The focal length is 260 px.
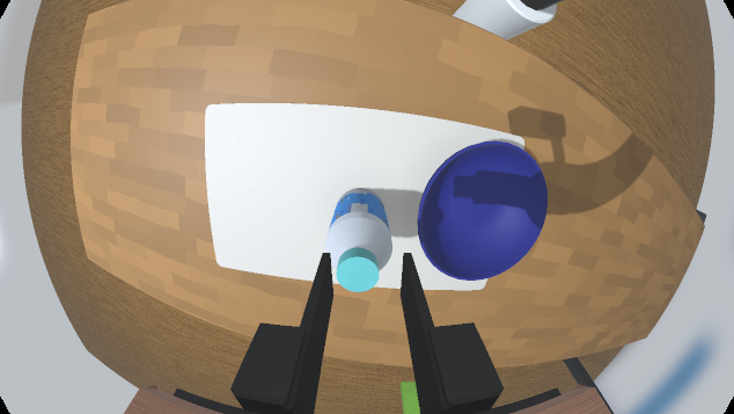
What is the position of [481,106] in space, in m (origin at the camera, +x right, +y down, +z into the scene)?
(0.129, -0.114, 0.255)

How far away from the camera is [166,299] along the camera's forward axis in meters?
0.350

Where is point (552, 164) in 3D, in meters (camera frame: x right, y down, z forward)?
(0.247, -0.057, 0.276)

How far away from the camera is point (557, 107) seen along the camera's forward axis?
9.87 inches

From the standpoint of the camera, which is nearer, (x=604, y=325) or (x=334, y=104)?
(x=334, y=104)

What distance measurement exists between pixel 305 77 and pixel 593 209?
455 mm

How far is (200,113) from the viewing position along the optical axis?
251 millimetres

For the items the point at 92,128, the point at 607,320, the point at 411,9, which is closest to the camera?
the point at 411,9

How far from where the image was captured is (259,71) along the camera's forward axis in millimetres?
240

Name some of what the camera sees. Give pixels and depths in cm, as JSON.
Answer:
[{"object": "bottle", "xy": [359, 239], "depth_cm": 18.8}, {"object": "bowl", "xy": [482, 210], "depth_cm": 29.0}]

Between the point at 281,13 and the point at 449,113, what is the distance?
220 millimetres

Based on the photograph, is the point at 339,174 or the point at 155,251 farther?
the point at 155,251

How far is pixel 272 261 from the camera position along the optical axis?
1.034 feet

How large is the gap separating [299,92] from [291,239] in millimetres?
173

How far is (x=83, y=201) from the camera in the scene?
0.930ft

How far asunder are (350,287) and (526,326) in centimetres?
39.8

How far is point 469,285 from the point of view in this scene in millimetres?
332

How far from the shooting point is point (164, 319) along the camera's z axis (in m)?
1.612
